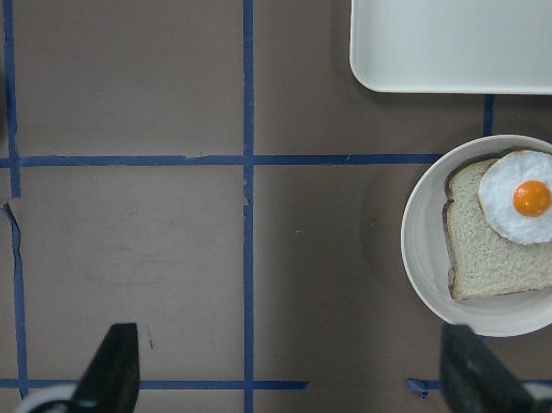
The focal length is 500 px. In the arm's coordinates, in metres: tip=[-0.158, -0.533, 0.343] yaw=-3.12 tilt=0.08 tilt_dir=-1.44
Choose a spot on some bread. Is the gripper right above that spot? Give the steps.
Bread: at (491, 265)
Spot straight below the gripper: (265, 203)
Offset right in the image ≈ 0.219 m
Offset up in the image ≈ -0.064 m
Image right, in the arm's axes = (cos(yaw), sin(yaw)) = (cos(-3.12), sin(-3.12)) = (-1.000, -0.022)
Image up, in the arm's axes = (-sin(yaw), cos(yaw)) = (0.022, -1.000)
Move = offset right × image right + offset up × image up = 0.219 × (-1.000, -0.022) + (-0.064) × (0.022, -1.000) = (-0.220, 0.059) m
New position = tip + move = (-0.158, -0.533) + (-0.220, 0.059) = (-0.378, -0.474) m
Distance to move = √((-0.220)² + 0.059²) = 0.228 m
Lined up (within 0.02 m)? 0.228 ≥ 0.02, so no
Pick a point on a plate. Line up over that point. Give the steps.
Plate: at (515, 314)
Spot straight below the gripper: (265, 203)
Offset right in the image ≈ 0.246 m
Offset up in the image ≈ -0.114 m
Image right, in the arm's axes = (cos(yaw), sin(yaw)) = (cos(-3.12), sin(-3.12)) = (-1.000, -0.022)
Image up, in the arm's axes = (-sin(yaw), cos(yaw)) = (0.022, -1.000)
Move = offset right × image right + offset up × image up = 0.246 × (-1.000, -0.022) + (-0.114) × (0.022, -1.000) = (-0.249, 0.109) m
New position = tip + move = (-0.158, -0.533) + (-0.249, 0.109) = (-0.407, -0.424) m
Distance to move = √((-0.249)² + 0.109²) = 0.272 m
Lined up to begin with (within 0.02 m)? 0.272 ≥ 0.02, so no
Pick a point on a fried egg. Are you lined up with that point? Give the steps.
Fried egg: at (526, 193)
Spot straight below the gripper: (265, 203)
Offset right in the image ≈ 0.246 m
Offset up in the image ≈ 0.009 m
Image right, in the arm's axes = (cos(yaw), sin(yaw)) = (cos(-3.12), sin(-3.12)) = (-1.000, -0.022)
Image up, in the arm's axes = (-sin(yaw), cos(yaw)) = (0.022, -1.000)
Move = offset right × image right + offset up × image up = 0.246 × (-1.000, -0.022) + 0.009 × (0.022, -1.000) = (-0.246, -0.014) m
New position = tip + move = (-0.158, -0.533) + (-0.246, -0.014) = (-0.404, -0.547) m
Distance to move = √((-0.246)² + (-0.014)²) = 0.246 m
Lined up (within 0.02 m)? 0.246 ≥ 0.02, so no
